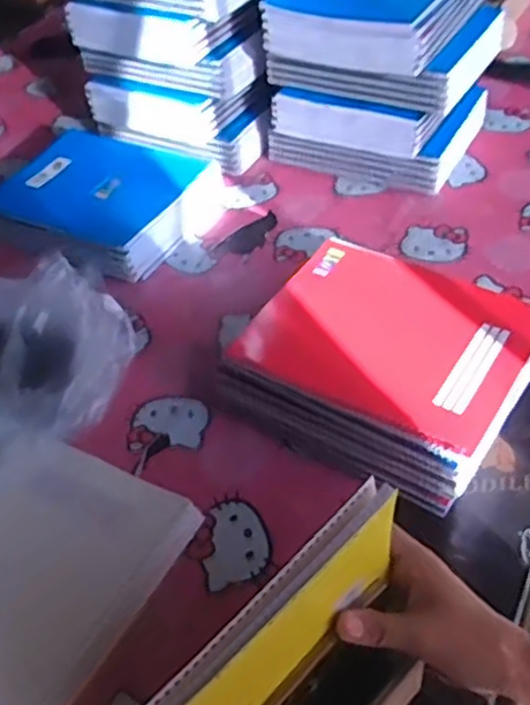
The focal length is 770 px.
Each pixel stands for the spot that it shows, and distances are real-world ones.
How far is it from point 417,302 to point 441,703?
0.365 m

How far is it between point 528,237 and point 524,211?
60mm

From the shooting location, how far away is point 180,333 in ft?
2.927

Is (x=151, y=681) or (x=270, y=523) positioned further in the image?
(x=270, y=523)

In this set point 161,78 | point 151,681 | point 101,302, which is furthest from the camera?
point 161,78

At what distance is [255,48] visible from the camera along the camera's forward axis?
100.9 cm

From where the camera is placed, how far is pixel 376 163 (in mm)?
1034

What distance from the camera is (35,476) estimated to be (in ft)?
2.324

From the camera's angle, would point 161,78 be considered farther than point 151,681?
Yes

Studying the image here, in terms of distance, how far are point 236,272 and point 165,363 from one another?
182mm

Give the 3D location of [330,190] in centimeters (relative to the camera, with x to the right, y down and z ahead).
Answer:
(9.2, -23.0, 108.2)

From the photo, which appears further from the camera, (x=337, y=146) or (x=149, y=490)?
(x=337, y=146)

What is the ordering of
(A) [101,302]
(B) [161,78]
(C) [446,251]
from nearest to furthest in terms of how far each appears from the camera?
(A) [101,302], (C) [446,251], (B) [161,78]

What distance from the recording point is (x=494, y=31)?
105.1cm

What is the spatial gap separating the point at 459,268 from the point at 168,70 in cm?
48.2

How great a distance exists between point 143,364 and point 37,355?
0.128 metres

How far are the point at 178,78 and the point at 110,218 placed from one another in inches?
8.86

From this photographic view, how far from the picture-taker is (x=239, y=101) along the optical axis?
1.102 meters

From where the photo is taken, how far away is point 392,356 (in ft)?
2.332

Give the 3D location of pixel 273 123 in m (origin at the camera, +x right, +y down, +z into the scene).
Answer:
(0.012, -0.325, 1.080)

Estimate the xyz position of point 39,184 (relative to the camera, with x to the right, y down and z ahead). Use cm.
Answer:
(-31.0, -23.1, 104.5)

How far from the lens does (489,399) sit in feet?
2.197

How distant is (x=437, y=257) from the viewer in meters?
0.956
